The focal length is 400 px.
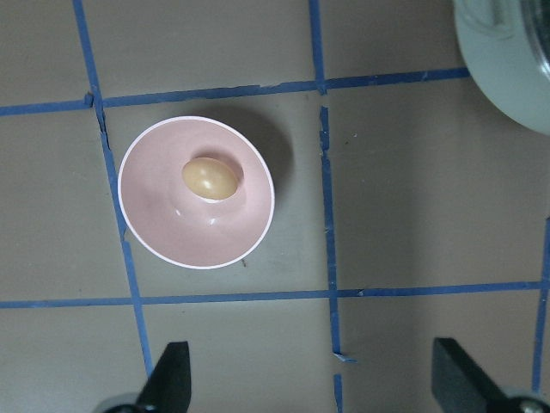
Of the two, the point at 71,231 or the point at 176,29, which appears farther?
the point at 71,231

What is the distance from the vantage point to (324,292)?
0.45m

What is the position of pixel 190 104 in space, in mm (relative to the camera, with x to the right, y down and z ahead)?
(-87, -100, 393)

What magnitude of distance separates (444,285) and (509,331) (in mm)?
99

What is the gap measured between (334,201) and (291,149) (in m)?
0.07

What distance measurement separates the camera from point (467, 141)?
1.283 ft

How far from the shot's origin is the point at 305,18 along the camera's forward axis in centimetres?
36.5

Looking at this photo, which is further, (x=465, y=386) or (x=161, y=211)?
(x=161, y=211)

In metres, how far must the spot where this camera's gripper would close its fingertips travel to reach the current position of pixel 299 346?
0.33

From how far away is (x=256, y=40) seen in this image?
372 mm

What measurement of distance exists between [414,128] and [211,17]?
0.22m

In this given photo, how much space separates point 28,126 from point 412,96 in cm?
38.7

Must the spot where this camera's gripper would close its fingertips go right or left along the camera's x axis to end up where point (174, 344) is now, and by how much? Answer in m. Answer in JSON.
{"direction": "left", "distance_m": 0.049}

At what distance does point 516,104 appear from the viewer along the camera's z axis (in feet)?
1.21

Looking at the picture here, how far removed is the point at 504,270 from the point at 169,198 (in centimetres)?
36.4

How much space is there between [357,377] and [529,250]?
0.24 meters

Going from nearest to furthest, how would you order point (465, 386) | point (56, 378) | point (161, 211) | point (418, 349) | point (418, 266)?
point (465, 386), point (161, 211), point (418, 266), point (418, 349), point (56, 378)

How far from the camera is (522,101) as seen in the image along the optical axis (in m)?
0.37

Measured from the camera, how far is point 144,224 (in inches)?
15.09

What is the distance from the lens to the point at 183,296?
459mm

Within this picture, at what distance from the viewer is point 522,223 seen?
1.357ft

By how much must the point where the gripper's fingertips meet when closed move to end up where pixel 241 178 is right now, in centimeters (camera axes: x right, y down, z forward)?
(-5.0, -8.6, 24.7)

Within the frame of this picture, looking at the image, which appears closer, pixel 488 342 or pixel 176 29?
pixel 176 29

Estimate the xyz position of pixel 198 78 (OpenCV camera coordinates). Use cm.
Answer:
(-7.8, -12.3, 38.5)

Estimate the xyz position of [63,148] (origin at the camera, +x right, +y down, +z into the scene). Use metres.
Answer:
(-0.224, -0.059, 0.412)

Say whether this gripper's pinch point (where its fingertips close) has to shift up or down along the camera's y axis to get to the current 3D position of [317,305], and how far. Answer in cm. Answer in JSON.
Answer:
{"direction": "down", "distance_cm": 5.5}

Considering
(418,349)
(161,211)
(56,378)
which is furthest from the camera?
(56,378)
